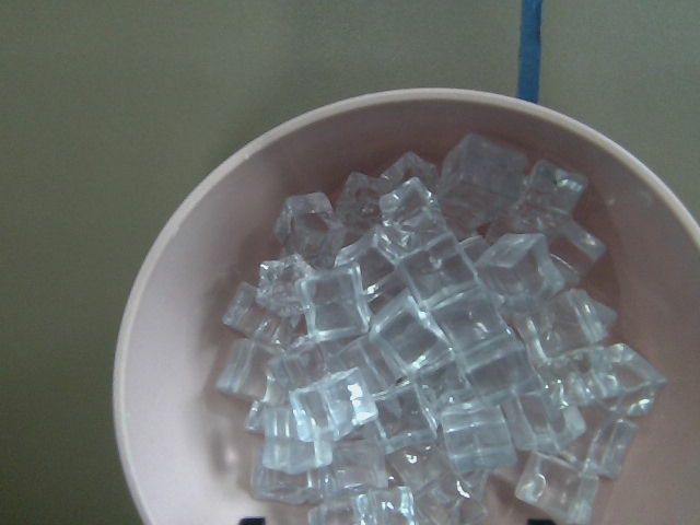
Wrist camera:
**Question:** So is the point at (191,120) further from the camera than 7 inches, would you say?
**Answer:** Yep.

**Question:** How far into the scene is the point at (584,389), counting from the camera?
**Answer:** 7.2 inches.

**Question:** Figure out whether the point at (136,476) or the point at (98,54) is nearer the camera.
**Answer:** The point at (136,476).

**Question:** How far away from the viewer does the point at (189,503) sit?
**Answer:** 7.4 inches.

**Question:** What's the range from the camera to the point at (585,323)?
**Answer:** 7.4 inches.

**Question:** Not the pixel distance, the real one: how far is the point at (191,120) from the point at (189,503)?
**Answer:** 6.8 inches.

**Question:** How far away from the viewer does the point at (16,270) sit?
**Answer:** 10.3 inches.

